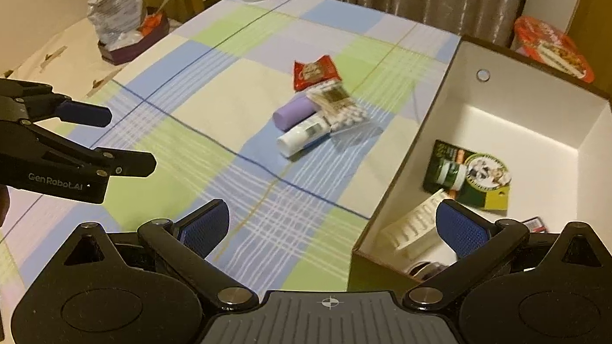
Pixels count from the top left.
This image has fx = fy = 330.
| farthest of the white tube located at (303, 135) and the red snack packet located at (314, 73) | red snack packet |
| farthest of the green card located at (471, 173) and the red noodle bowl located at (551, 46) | red noodle bowl |
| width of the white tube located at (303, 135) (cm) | 3.5 |
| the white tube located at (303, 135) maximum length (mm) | 72 |
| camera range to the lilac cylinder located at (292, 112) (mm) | 431 |
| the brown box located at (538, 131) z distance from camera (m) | 0.426 |
